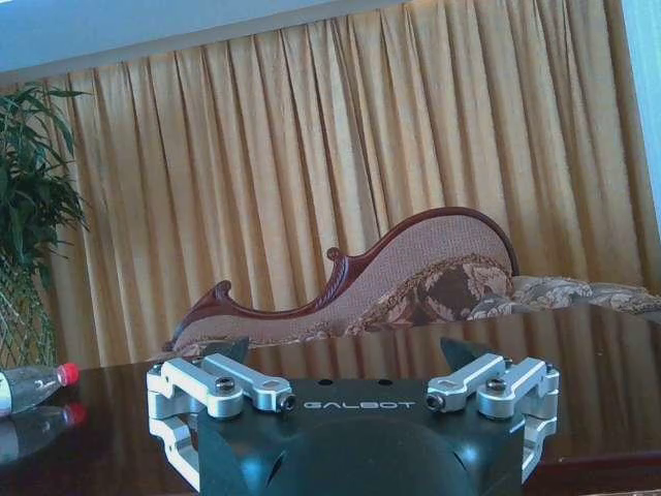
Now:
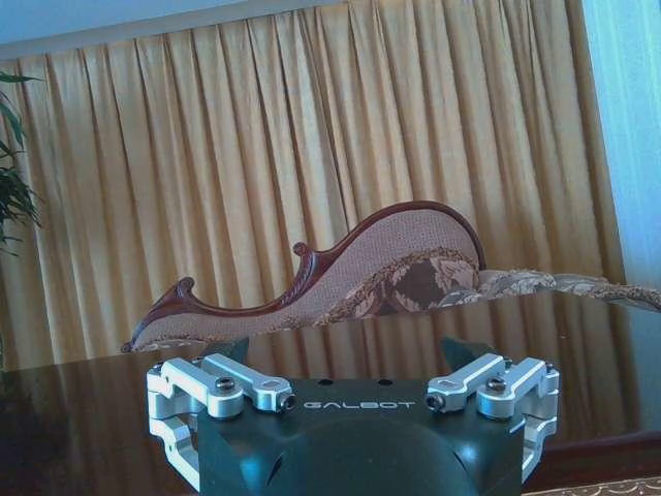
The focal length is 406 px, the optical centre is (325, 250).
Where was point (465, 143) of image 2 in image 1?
[498, 147]
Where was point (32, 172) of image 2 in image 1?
[81, 179]
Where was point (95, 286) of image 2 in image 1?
[137, 288]
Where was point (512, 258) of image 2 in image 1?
[546, 265]
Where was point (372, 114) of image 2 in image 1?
[403, 119]
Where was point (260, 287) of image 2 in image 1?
[294, 291]
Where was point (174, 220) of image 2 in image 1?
[210, 225]
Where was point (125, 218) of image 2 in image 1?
[165, 223]
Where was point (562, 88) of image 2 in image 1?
[600, 90]
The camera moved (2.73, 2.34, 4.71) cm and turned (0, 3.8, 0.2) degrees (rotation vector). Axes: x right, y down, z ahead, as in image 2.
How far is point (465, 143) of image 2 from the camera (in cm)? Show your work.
Match in image 1: (498, 147)
Lens distortion: small
Without the rotation = (498, 147) rotated by (0, -3.8, -0.2) degrees = (467, 149)
Disparity in y = 149 − 143 = 6 px, too small to triangulate
Estimated depth ≈ 238.1 cm
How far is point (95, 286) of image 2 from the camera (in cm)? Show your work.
Match in image 1: (137, 288)
Lens distortion: small
Without the rotation = (137, 288) rotated by (0, -3.8, -0.2) degrees = (103, 290)
Disparity in x = 103 − 95 = 8 px, too small to triangulate
Estimated depth ≈ 243.9 cm
